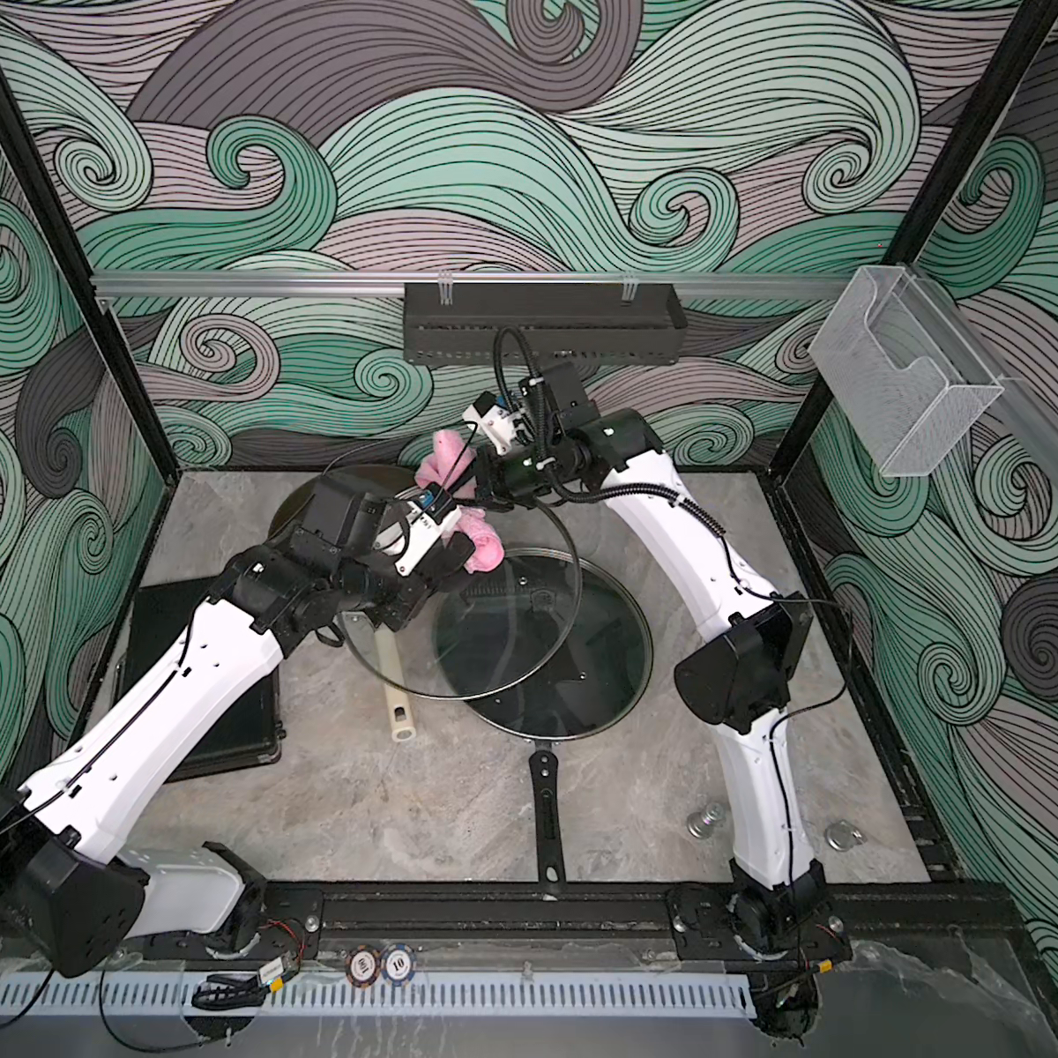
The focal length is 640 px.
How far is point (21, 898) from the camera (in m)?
0.385
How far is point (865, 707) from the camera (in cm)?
94.9
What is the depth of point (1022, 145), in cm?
75.8
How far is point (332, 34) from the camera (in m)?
0.761
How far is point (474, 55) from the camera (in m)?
0.763
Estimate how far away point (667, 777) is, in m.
0.863
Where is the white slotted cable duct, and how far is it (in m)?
(10, 997), 0.711 m
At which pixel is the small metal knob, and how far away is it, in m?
(699, 824), 0.804 m
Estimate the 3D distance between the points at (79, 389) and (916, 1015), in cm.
134.0
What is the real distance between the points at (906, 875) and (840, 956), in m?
0.148
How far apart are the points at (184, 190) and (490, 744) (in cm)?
87.1
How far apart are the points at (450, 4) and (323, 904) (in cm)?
105.3
